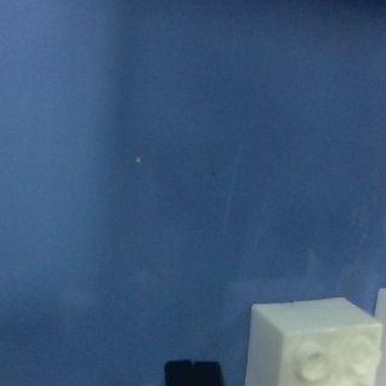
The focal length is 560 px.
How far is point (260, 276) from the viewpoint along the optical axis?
0.553 feet

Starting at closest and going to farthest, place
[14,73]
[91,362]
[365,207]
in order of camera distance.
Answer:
[14,73] < [91,362] < [365,207]

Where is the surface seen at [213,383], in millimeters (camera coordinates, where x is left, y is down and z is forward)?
(-5, 48, 143)

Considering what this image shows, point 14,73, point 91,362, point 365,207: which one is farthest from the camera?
point 365,207

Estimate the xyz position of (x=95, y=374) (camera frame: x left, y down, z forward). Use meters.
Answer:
(0.027, 0.051, 0.156)

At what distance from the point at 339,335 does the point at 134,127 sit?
0.262ft

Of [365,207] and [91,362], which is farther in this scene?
[365,207]

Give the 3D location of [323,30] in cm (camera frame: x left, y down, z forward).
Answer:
(-3.6, -4.5, 15.9)

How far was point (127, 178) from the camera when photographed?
14.7 cm

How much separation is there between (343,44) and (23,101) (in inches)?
3.54

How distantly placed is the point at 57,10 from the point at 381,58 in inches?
3.68

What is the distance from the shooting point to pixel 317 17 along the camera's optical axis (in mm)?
157

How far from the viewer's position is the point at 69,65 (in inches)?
5.34

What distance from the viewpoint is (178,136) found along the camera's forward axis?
150 mm

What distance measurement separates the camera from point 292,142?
0.16 m

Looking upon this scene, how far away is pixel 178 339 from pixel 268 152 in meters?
0.06

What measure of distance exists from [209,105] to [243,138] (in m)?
0.01

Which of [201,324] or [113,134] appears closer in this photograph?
[113,134]

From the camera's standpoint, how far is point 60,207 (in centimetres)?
14.2

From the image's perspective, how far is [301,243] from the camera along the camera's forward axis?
0.17 meters

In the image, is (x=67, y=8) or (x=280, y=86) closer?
(x=67, y=8)

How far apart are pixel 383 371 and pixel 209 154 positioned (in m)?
0.09

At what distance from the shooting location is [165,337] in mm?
161
